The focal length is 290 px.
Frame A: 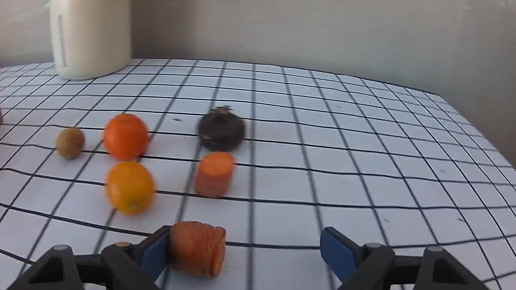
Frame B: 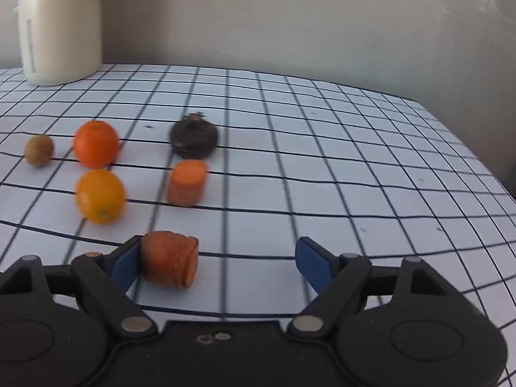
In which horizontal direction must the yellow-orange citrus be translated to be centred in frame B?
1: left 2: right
2
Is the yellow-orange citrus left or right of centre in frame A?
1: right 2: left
2
